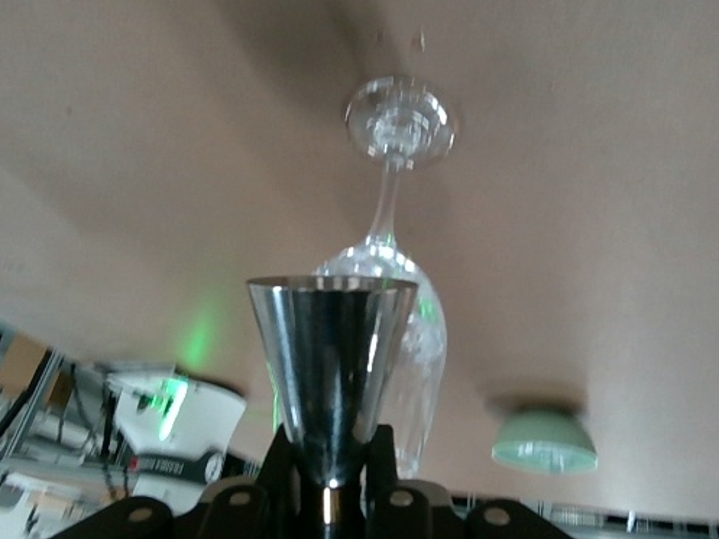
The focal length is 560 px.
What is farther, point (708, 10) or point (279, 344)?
point (708, 10)

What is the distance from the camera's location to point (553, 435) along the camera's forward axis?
0.69 m

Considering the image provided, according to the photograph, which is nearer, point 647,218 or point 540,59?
point 540,59

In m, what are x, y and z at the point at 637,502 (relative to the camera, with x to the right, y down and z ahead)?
(0.573, 0.481, 1.140)

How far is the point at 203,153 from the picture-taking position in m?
0.39

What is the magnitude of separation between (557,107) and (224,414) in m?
0.71

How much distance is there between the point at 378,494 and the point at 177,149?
324 millimetres

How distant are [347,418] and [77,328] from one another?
722 millimetres

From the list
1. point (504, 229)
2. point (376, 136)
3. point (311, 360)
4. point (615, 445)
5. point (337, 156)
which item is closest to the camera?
point (311, 360)

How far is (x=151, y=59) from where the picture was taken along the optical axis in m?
0.32

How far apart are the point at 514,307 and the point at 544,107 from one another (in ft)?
0.78

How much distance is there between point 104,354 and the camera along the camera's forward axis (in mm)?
820

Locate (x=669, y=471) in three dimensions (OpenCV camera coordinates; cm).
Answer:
(50.9, 33.3, 90.6)

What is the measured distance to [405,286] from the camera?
0.12m

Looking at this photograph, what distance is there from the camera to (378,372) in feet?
0.40

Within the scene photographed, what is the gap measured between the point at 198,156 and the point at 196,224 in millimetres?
93

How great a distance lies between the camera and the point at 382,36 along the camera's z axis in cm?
28.3

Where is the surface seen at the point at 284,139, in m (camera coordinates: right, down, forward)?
(-0.048, -0.084, 0.362)

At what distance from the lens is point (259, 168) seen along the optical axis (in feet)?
1.28

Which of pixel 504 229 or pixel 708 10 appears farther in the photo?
pixel 504 229

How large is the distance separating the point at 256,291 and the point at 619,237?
0.34m

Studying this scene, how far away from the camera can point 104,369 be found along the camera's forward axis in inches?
34.85

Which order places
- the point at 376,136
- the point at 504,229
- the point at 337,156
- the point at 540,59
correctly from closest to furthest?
the point at 540,59
the point at 376,136
the point at 337,156
the point at 504,229
